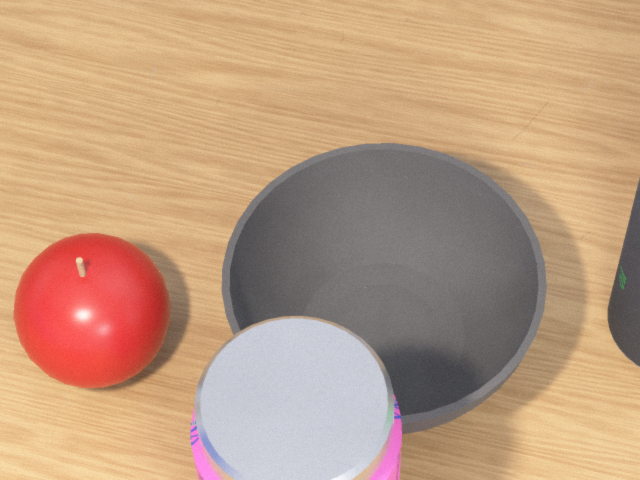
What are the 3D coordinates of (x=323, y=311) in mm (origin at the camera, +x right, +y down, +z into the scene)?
(1, 28, 701)

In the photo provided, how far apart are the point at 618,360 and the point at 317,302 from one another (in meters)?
0.121

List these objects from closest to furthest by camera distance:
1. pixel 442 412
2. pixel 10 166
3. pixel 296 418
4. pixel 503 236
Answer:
pixel 296 418
pixel 442 412
pixel 503 236
pixel 10 166

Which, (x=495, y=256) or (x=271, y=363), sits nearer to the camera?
(x=271, y=363)

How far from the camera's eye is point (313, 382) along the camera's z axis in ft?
1.785

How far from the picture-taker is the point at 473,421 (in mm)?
680

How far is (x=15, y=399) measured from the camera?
68.8cm

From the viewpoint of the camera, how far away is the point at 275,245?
2.270 ft

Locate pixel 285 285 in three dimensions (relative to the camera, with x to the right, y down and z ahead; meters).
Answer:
(-0.014, 0.018, 0.697)

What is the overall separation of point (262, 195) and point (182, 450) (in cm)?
10.2

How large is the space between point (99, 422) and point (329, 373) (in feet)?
0.543

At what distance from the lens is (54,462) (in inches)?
26.54

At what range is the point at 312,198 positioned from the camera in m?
0.695

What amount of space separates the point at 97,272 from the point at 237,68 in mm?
152

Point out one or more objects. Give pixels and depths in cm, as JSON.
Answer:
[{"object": "bowl", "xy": [396, 269], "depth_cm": 71.0}]

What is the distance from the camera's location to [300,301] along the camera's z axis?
0.700m

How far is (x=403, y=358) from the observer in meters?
0.690

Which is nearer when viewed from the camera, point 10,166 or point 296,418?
point 296,418
